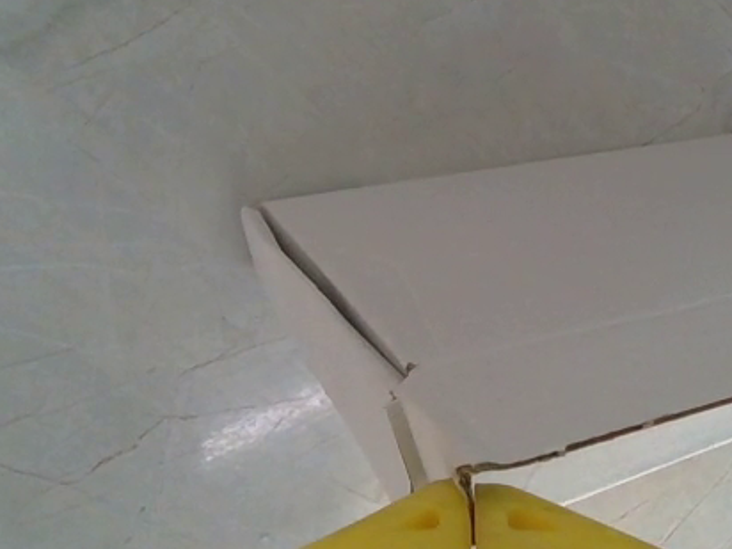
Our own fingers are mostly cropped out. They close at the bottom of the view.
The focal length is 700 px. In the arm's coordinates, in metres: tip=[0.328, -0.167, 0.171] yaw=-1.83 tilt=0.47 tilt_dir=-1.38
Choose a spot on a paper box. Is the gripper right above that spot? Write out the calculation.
Paper box: pixel (658, 267)
Going straight down, the gripper lands at: (418, 449)
Offset right in the image ≈ 0.058 m
Offset up in the image ≈ 0.020 m
Image right, in the arm's axes = (cos(yaw), sin(yaw)) = (cos(-1.83), sin(-1.83)) = (-0.256, -0.967)
Image up, in the arm's axes = (-sin(yaw), cos(yaw)) = (0.967, -0.256)
Move = offset right × image right + offset up × image up = 0.058 × (-0.256, -0.967) + 0.020 × (0.967, -0.256) = (0.004, -0.061) m
Target = tip + move = (0.328, -0.167) + (0.004, -0.061) = (0.332, -0.228) m
Length of the move = √(0.004² + (-0.061)²) = 0.061 m
Lined up (within 0.02 m)? 0.061 ≥ 0.02, so no
